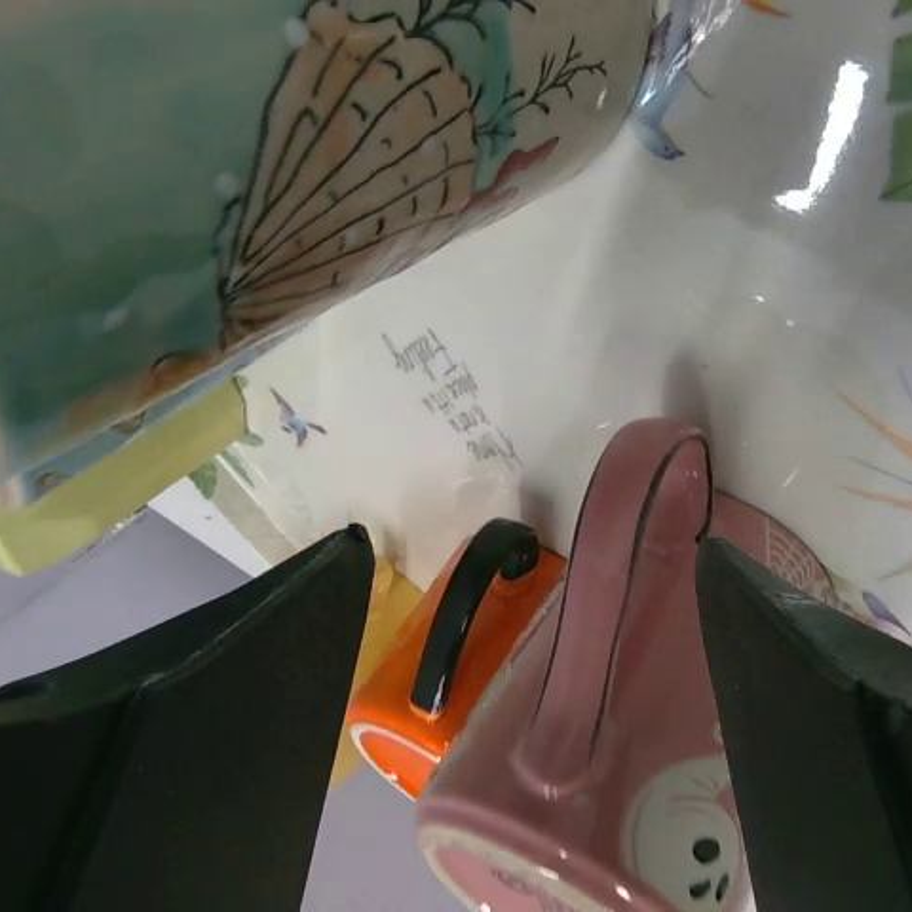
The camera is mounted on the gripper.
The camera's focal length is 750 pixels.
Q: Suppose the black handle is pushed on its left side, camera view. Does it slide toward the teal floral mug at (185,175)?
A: no
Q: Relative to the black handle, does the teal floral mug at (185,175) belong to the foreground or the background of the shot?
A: the foreground
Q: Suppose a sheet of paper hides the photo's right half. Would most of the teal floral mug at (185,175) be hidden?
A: no
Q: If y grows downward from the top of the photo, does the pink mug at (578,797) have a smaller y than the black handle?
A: no
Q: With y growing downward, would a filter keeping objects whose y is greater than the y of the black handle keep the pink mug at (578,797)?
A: yes
